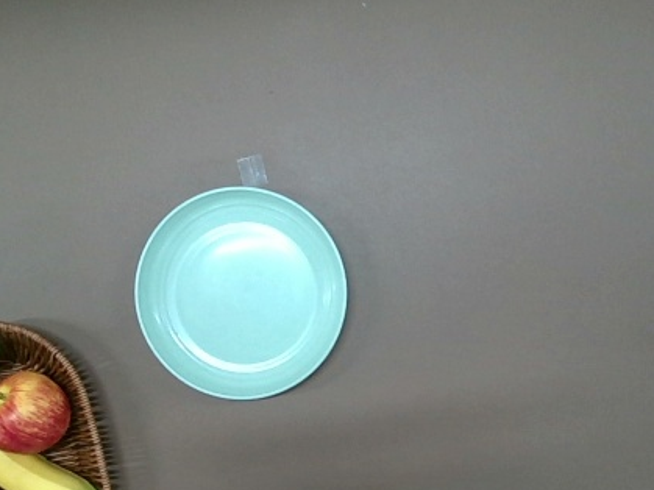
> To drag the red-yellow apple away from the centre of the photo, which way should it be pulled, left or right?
left
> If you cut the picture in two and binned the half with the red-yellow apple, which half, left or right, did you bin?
left
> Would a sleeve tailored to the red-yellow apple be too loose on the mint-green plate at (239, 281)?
no
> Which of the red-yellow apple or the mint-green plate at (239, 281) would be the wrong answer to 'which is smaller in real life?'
the mint-green plate
